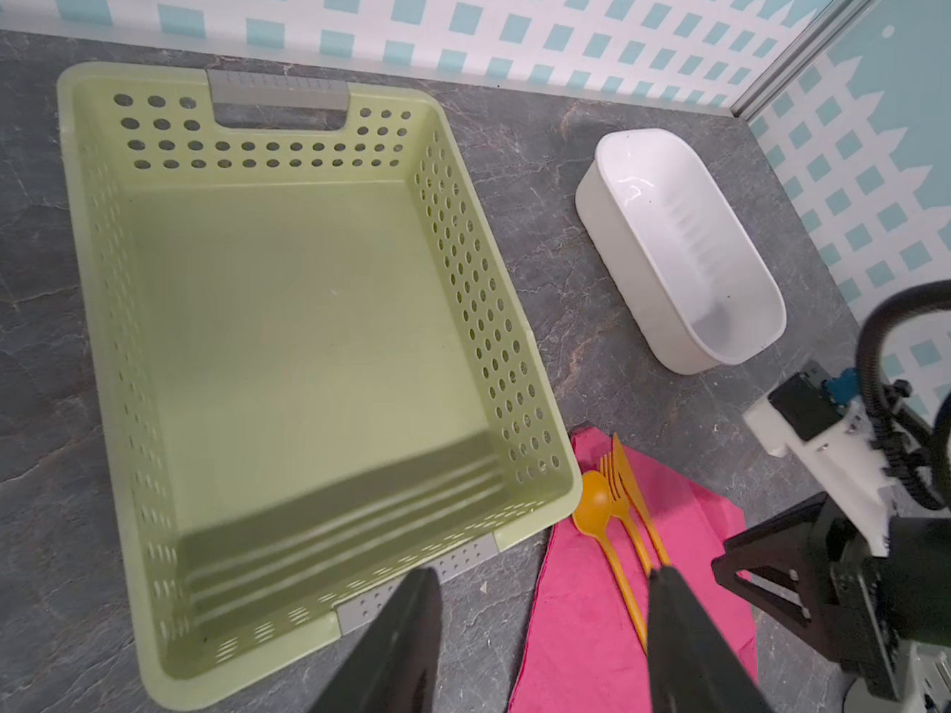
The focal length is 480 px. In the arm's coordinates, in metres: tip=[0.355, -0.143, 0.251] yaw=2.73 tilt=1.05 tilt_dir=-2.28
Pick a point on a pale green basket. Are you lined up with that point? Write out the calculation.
Pale green basket: pixel (330, 417)
Going straight down, the gripper lands at: (353, 611)
Gap right in the picture: about -0.033 m
Gap up in the picture: about 0.103 m
Picture right, in the arm's axes = (cos(yaw), sin(yaw)) = (cos(2.73), sin(2.73)) = (-0.916, 0.400)
Picture up, in the arm's axes = (-sin(yaw), cos(yaw)) = (-0.400, -0.916)
Move = gap right * picture right + gap up * picture up = -0.033 * (-0.916, 0.400) + 0.103 * (-0.400, -0.916) = (-0.011, -0.108) m
New position = tip + move = (0.355, -0.143) + (-0.011, -0.108) = (0.344, -0.251) m
Distance to move = sqrt((-0.011)^2 + (-0.108)^2) = 0.109 m
Lined up (within 0.02 m)? 0.109 >= 0.02, so no
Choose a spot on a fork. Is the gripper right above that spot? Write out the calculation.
Fork: pixel (620, 508)
Going straight down, the gripper lands at: (353, 611)
Gap right in the picture: about 0.192 m
Gap up in the picture: about 0.065 m
Picture right, in the arm's axes = (cos(yaw), sin(yaw)) = (cos(2.73), sin(2.73)) = (-0.916, 0.400)
Picture up, in the arm's axes = (-sin(yaw), cos(yaw)) = (-0.400, -0.916)
Move = gap right * picture right + gap up * picture up = 0.192 * (-0.916, 0.400) + 0.065 * (-0.400, -0.916) = (-0.202, 0.017) m
New position = tip + move = (0.355, -0.143) + (-0.202, 0.017) = (0.153, -0.126) m
Distance to move = sqrt((-0.202)^2 + 0.017^2) = 0.203 m
Lined up (within 0.02 m)? 0.203 >= 0.02, so no
